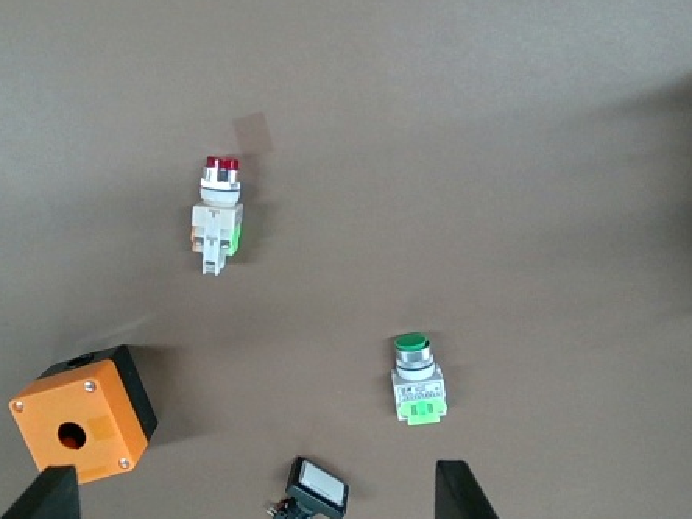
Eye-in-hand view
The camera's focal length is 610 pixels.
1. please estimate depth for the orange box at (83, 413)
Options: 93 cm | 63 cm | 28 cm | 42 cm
42 cm
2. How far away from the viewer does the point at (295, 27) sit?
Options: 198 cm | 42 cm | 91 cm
42 cm
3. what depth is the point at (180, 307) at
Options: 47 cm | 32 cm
47 cm
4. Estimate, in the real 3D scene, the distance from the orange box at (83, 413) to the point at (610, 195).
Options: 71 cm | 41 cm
41 cm
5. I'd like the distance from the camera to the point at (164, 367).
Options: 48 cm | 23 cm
48 cm
